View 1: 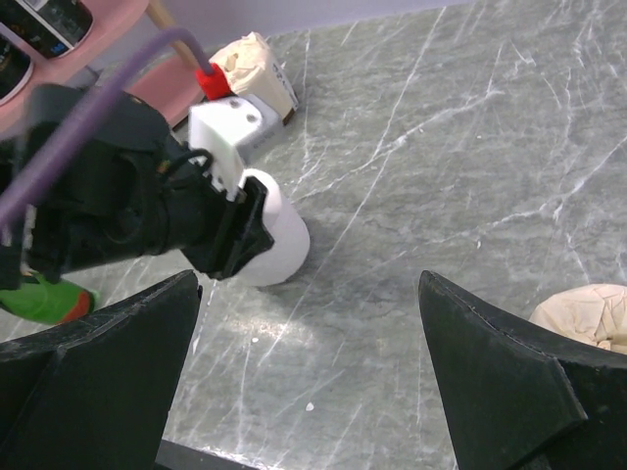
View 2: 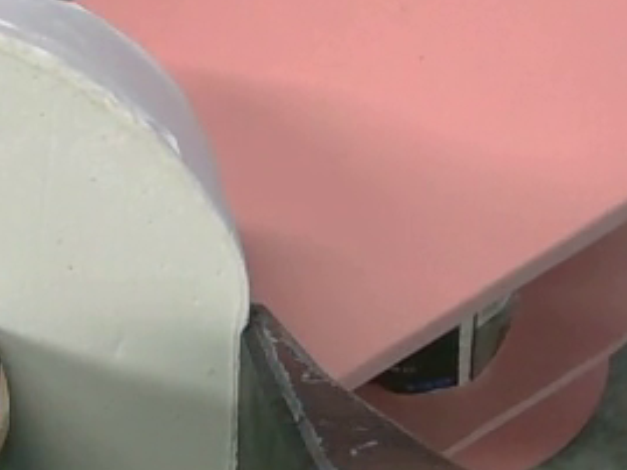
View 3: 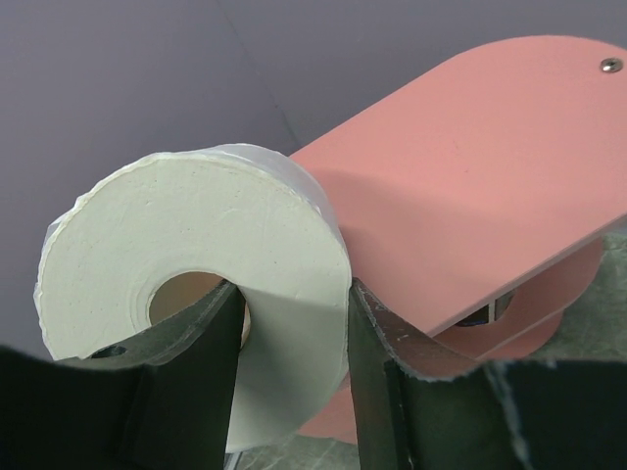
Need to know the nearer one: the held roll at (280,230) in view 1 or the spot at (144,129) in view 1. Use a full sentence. Comparing the held roll at (280,230) in view 1 with the spot at (144,129) in view 1, the nearer to the camera is the spot at (144,129) in view 1.
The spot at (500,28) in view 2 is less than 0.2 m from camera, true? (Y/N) N
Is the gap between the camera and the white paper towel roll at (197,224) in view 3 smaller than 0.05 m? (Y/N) N
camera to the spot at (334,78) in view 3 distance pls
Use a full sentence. From the lens, the spot at (334,78) in view 3 is about 0.468 m away.
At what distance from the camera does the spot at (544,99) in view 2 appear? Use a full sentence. From the lens, the spot at (544,99) in view 2 is about 0.298 m away.
